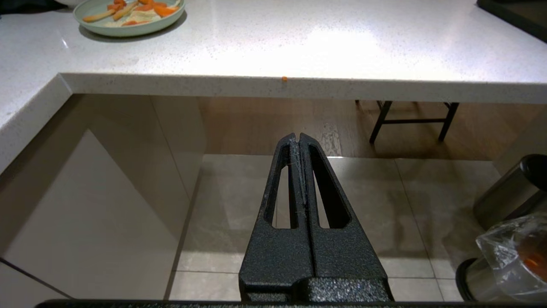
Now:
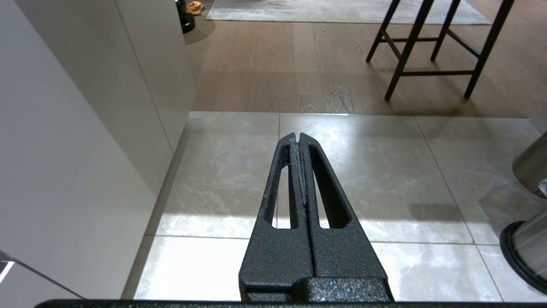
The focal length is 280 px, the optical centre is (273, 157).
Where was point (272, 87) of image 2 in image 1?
[271, 129]
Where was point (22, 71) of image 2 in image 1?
[108, 192]
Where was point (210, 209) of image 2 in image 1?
[221, 247]
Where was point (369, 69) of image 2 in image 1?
[357, 110]
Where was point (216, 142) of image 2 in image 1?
[224, 184]
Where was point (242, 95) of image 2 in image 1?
[245, 137]
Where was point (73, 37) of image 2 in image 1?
[132, 152]
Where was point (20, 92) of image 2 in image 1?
[107, 206]
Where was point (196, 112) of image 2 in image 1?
[208, 155]
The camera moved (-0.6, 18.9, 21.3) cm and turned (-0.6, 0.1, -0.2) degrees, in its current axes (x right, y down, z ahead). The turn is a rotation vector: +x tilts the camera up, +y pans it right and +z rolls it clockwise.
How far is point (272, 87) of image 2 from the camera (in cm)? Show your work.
Match in image 1: (271, 129)
Lens distortion: small
Corrected for the turn = (271, 129) rotated by (0.6, -0.1, 0.2) degrees = (271, 126)
Shift in y = 126 - 87 = 39 px
Pixels from centre = 126 - 157 = -31 px
Depth = (focal length · move down - pixels from centre · move ahead) / shift = (280 · 18.9 - (-31) · 21.3) / 39 = (5292 - (-660.3)) / 39 = 5952.3 / 39 = 152.6 cm
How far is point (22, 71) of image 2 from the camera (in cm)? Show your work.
Match in image 1: (108, 192)
Lens distortion: small
Corrected for the turn = (108, 192) rotated by (0.6, -0.1, 0.2) degrees = (107, 188)
Shift in y = 188 - 71 = 117 px
Pixels from centre = 188 - 157 = 31 px
Depth = (focal length · move down - pixels from centre · move ahead) / shift = (280 · 18.9 - 31 · 21.3) / 117 = (5292 - 660.3) / 117 = 4631.7 / 117 = 39.6 cm
